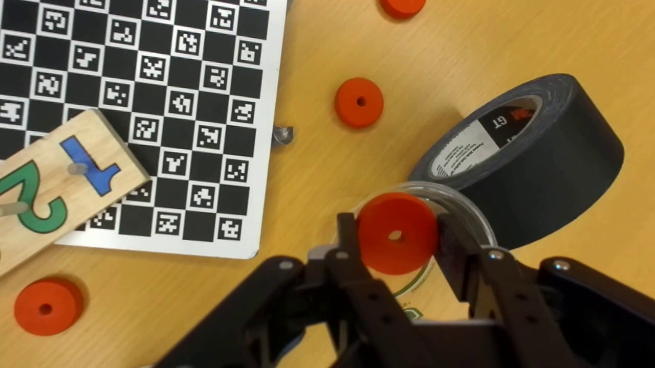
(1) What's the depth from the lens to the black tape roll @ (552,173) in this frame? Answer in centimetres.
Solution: 19
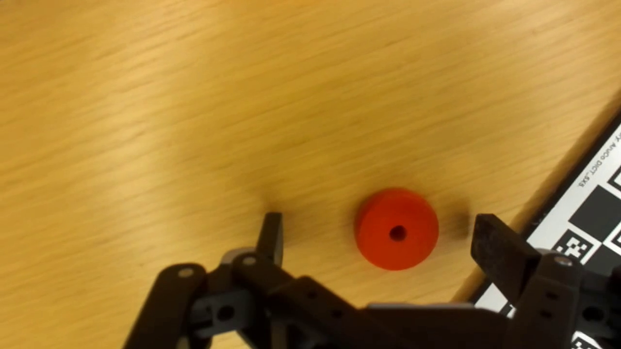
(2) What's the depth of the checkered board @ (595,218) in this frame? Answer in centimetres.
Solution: 16
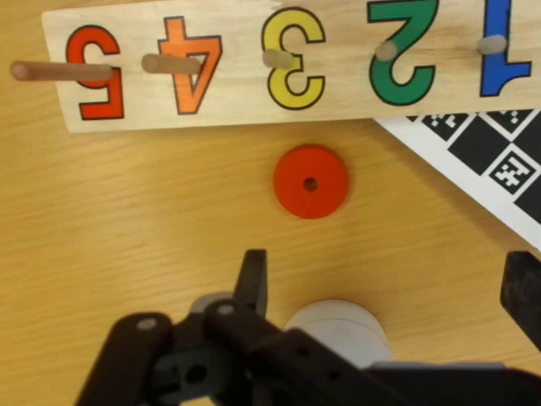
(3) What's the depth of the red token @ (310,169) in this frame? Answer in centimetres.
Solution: 21
